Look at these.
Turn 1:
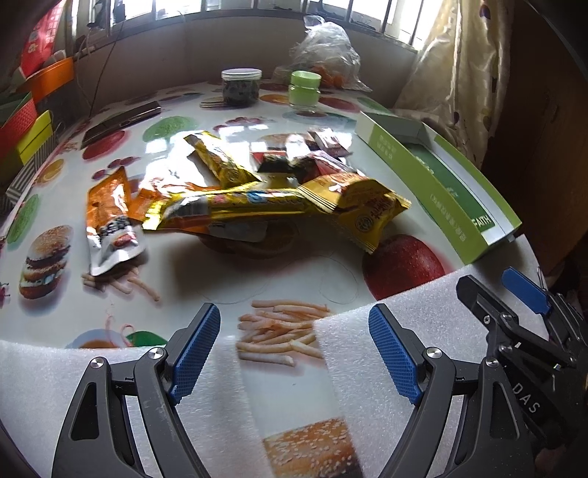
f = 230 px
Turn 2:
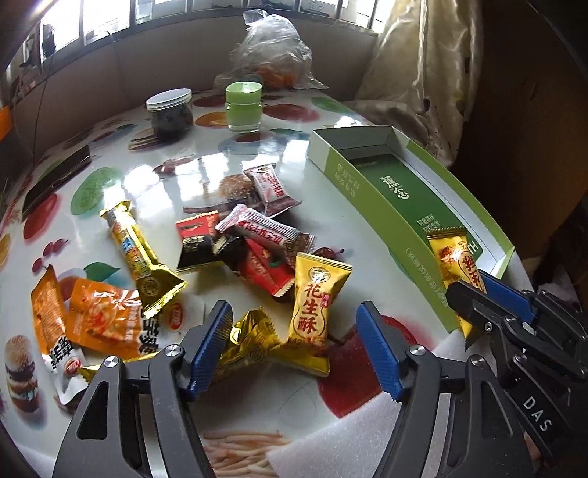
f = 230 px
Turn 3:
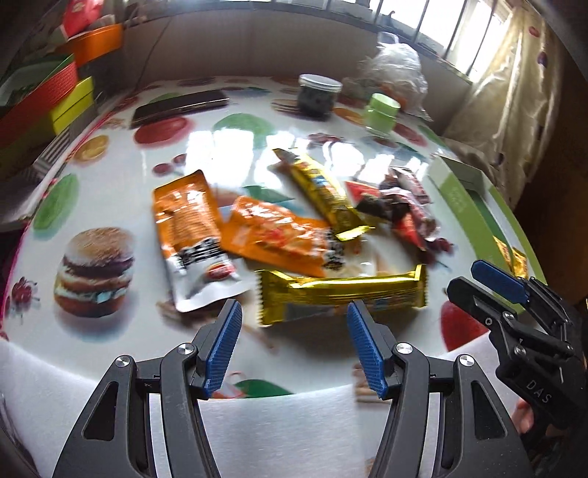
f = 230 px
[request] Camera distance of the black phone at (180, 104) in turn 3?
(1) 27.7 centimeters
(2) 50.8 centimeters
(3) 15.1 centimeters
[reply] (1) 27.7 centimeters
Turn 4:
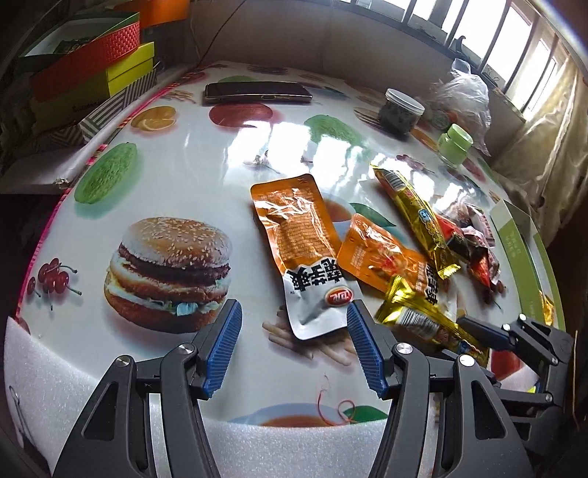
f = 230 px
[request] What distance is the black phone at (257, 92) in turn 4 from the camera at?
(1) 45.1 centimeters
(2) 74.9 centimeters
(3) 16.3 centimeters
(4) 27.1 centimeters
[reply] (4) 27.1 centimeters
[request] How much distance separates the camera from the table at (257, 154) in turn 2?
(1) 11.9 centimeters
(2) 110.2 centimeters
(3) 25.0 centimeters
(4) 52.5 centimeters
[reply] (3) 25.0 centimeters
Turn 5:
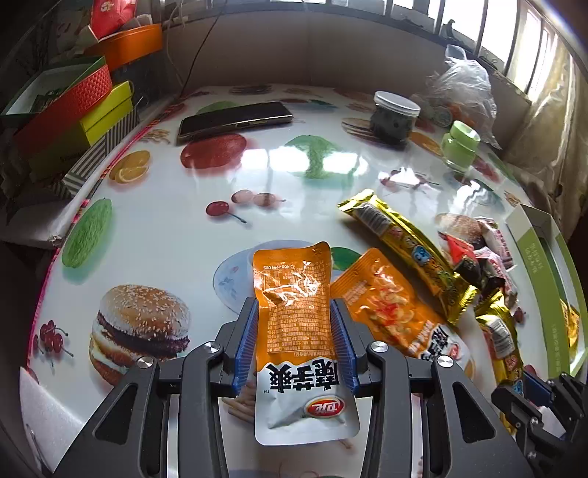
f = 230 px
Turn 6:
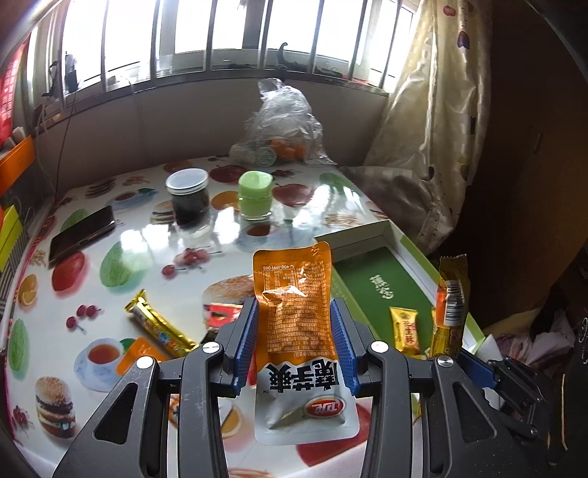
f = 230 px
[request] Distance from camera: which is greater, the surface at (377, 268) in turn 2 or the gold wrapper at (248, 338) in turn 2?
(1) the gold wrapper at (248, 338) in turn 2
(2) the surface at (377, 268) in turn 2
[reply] (2) the surface at (377, 268) in turn 2
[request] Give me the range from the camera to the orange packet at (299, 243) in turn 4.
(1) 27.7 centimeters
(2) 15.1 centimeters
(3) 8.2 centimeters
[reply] (2) 15.1 centimeters
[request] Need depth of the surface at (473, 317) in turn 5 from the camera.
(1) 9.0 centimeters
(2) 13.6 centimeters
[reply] (2) 13.6 centimeters
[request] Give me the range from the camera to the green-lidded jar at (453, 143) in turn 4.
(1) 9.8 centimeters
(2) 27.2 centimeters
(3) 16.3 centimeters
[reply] (2) 27.2 centimeters
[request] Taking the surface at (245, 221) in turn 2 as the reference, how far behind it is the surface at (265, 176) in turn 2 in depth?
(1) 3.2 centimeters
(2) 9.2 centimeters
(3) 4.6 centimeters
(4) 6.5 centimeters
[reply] (1) 3.2 centimeters
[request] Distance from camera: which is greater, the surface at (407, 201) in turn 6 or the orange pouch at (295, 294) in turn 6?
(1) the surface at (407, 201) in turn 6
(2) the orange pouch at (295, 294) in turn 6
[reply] (1) the surface at (407, 201) in turn 6
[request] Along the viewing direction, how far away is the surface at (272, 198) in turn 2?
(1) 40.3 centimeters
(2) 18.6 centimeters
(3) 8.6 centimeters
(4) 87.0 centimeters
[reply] (2) 18.6 centimeters
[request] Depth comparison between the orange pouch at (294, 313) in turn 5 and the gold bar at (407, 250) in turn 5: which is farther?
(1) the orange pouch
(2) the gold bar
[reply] (2) the gold bar
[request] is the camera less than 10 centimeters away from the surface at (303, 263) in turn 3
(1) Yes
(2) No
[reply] (2) No
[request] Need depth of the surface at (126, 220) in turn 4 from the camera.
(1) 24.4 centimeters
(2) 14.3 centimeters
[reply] (2) 14.3 centimeters
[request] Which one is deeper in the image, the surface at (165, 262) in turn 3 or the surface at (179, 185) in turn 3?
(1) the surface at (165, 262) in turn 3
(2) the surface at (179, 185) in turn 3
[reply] (2) the surface at (179, 185) in turn 3
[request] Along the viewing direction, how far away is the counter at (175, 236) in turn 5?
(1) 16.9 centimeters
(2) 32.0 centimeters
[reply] (1) 16.9 centimeters
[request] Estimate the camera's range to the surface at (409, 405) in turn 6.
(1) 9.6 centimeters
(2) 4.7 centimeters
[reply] (2) 4.7 centimeters
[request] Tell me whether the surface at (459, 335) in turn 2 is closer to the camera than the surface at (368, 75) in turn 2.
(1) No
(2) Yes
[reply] (2) Yes
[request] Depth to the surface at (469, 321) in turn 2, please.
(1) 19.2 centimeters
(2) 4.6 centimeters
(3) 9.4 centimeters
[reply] (3) 9.4 centimeters
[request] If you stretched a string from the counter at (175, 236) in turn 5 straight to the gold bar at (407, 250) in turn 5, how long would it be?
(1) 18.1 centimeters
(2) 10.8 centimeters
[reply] (1) 18.1 centimeters
